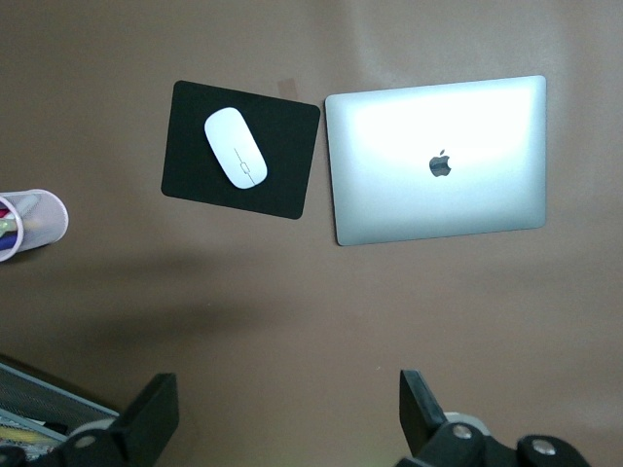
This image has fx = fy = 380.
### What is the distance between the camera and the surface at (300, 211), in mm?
547 mm

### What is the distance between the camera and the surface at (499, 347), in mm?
580 mm

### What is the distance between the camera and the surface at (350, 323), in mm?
575 mm

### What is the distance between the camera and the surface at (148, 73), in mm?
517 mm

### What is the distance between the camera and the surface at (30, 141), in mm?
534 mm

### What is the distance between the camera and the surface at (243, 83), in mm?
518 mm

